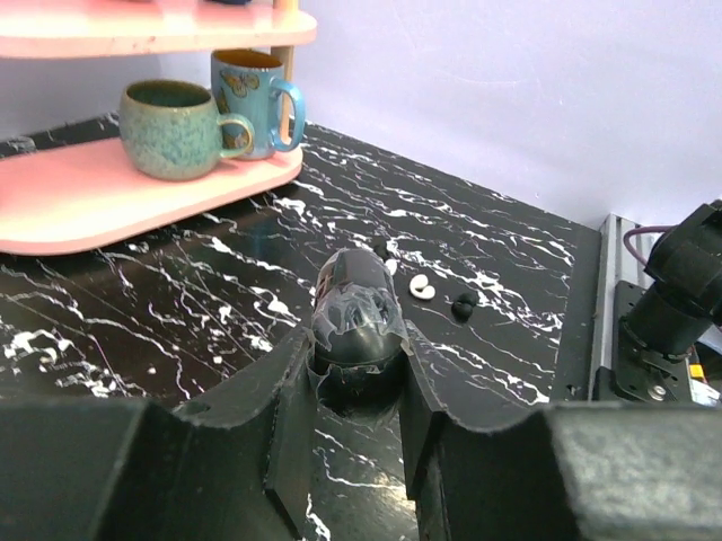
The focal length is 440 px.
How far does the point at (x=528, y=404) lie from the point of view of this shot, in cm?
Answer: It's roughly 38.0 cm from the lens.
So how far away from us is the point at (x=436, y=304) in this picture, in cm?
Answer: Maybe 45.8 cm.
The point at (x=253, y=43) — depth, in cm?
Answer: Roughly 43.1 cm.
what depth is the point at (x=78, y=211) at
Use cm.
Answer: Looks like 42.5 cm.
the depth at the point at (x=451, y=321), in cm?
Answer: About 44.3 cm.
